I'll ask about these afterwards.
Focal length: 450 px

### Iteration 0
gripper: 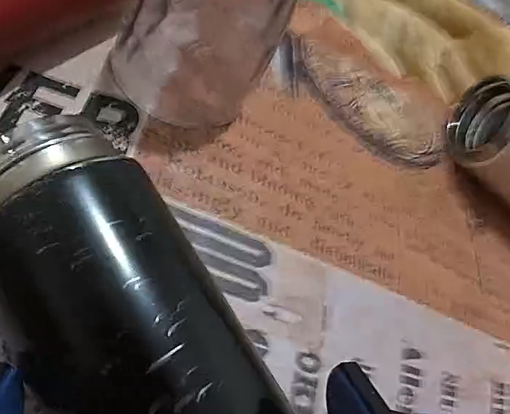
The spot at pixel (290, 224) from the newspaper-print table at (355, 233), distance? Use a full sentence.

A straight line from the spot at pixel (290, 224) to the newspaper-print table at (355, 233) would be 0.042m long.

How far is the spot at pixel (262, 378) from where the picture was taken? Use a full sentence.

From the lens, the spot at pixel (262, 378) is about 0.111m away.

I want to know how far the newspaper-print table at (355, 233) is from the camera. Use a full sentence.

The z-distance from the camera to the newspaper-print table at (355, 233) is 0.235m.


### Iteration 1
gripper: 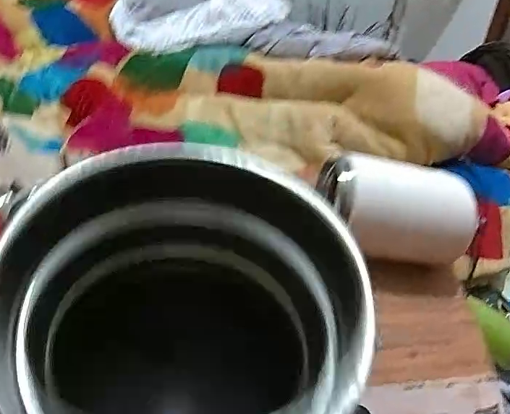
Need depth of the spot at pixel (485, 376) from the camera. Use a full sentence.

The spot at pixel (485, 376) is at a depth of 0.325m.

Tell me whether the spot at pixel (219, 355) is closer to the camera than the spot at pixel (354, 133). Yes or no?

Yes.

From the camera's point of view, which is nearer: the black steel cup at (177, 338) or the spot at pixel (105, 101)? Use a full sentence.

Between the black steel cup at (177, 338) and the spot at pixel (105, 101), the one more in the foreground is the black steel cup at (177, 338).

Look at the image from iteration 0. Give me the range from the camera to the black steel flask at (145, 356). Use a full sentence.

From the lens, the black steel flask at (145, 356) is about 0.096m away.

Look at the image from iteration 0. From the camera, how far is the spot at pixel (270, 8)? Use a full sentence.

The photo places the spot at pixel (270, 8) at a depth of 0.165m.

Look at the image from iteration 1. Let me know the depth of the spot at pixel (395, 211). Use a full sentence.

The depth of the spot at pixel (395, 211) is 0.346m.

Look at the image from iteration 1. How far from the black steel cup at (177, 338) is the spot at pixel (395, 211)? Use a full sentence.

Measured in 3D, the distance from the spot at pixel (395, 211) to the black steel cup at (177, 338) is 0.277m.

